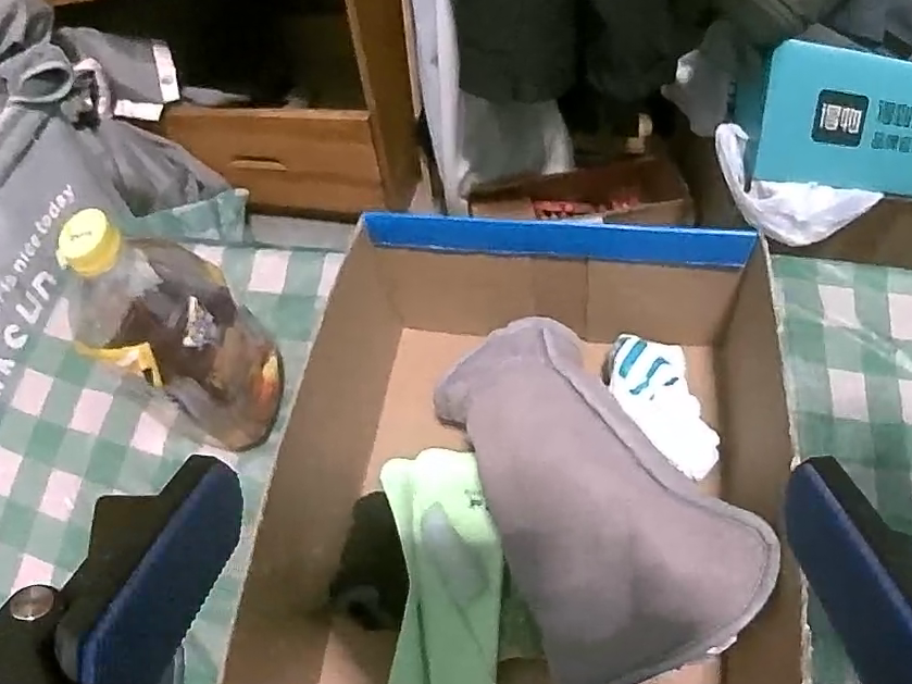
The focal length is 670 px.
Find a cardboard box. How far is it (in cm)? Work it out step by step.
Location: (649, 179)
Edge pixels: (488, 189), (687, 189)
Span in the image = 687 - 488 = 199 px
True span ~ 26.9 cm
Distance from the camera = focal length * true span / span in the image = 670 * 26.9 / 199 = 90.6 cm
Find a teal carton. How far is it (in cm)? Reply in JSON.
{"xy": [824, 115], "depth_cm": 54.9}
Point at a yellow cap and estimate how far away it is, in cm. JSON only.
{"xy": [87, 248], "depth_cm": 26.5}
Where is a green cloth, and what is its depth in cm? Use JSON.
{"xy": [449, 636], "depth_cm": 30.1}
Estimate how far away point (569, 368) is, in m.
0.363
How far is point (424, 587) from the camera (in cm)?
31.4
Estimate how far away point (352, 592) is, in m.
0.285
